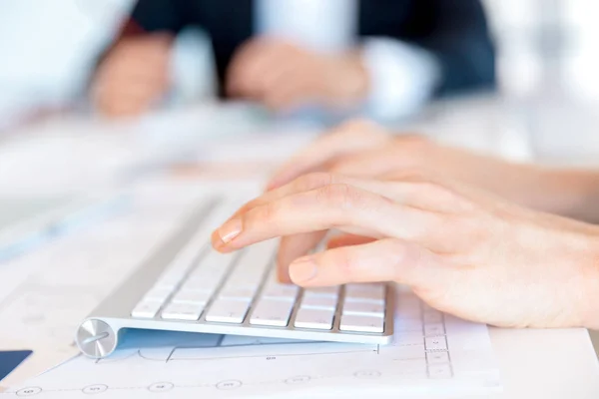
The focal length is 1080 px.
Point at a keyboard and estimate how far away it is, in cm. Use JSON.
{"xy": [232, 294], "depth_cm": 47.7}
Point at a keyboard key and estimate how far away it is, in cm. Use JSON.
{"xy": [361, 323], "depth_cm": 45.1}
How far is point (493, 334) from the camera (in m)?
0.454
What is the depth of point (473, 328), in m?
0.458
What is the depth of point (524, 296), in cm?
45.1
